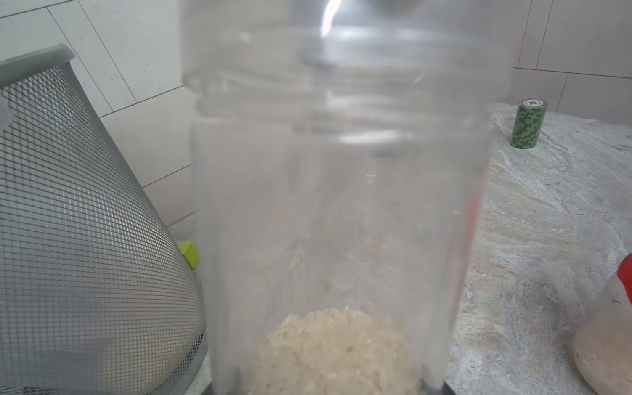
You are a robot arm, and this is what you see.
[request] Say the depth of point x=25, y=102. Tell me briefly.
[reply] Depth: 17.3 cm.
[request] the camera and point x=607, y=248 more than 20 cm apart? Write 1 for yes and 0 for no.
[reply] 1
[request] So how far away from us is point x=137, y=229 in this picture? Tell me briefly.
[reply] Its depth is about 23.1 cm.
